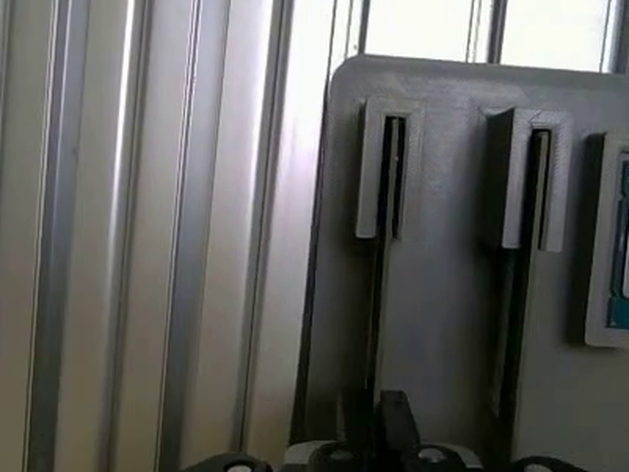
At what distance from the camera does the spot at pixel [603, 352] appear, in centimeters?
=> I'd say 17.5 centimeters.
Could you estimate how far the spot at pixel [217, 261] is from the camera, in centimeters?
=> About 18.4 centimeters.
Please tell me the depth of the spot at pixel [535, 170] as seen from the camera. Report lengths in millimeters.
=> Maybe 149 millimeters.
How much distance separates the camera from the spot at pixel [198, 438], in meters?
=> Close to 0.187 meters.
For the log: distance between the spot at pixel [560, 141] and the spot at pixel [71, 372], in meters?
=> Just about 0.152 meters.
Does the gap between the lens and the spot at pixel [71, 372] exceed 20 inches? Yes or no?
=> no
